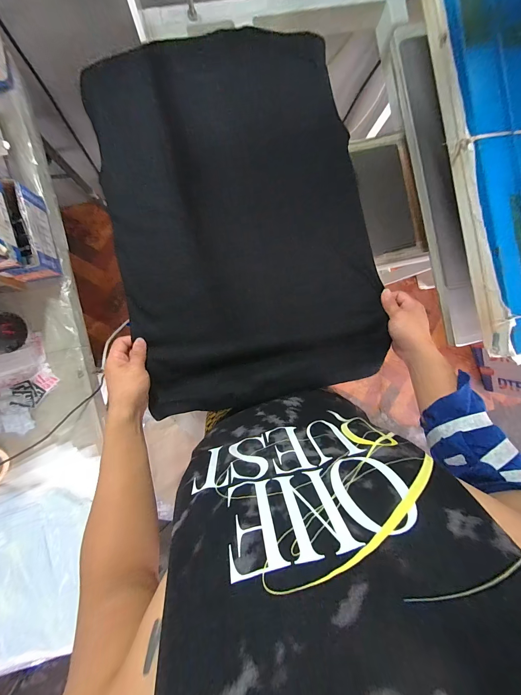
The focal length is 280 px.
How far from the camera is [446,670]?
135 millimetres

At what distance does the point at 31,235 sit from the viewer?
0.502m

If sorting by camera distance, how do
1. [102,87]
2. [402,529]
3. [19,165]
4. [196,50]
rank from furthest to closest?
[19,165], [196,50], [102,87], [402,529]

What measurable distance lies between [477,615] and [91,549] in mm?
377

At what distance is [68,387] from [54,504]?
24.1 cm

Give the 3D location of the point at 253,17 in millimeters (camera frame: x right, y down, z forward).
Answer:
(-14, -694, 587)

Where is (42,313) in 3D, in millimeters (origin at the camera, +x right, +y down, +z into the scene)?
(-450, -71, 576)

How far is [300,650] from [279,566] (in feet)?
0.138

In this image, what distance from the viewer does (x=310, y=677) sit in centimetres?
14.1

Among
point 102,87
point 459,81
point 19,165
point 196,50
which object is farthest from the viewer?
point 19,165

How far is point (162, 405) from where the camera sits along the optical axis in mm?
471

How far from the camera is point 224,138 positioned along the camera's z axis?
0.462 metres

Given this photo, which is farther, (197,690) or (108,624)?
(108,624)

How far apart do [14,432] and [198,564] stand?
0.601 m

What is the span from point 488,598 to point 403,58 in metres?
0.758

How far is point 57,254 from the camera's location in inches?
22.63

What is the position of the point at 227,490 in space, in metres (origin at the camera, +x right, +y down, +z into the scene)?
(-0.032, 0.136, 0.266)

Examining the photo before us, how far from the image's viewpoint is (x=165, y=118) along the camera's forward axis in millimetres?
454

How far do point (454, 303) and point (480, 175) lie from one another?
8.53 inches

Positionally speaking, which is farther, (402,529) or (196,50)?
(196,50)

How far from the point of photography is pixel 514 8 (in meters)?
0.386

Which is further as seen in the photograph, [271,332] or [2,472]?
[2,472]

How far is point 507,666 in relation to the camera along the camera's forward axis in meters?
0.134
